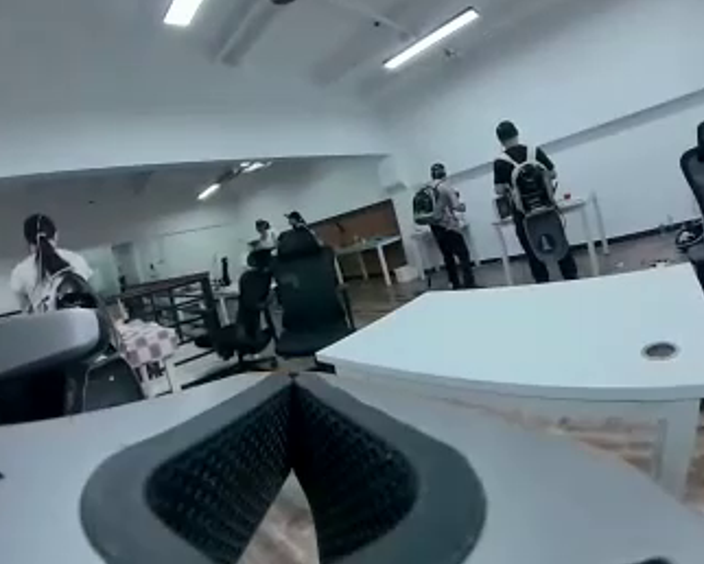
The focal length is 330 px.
the spot at pixel 272,60 camera distance - 3.6 meters.
extra depth of the spot at pixel 130,123 over the spot at pixel 453,335 - 1.6 meters.
the spot at pixel 473,81 observed depth - 4.1 meters.
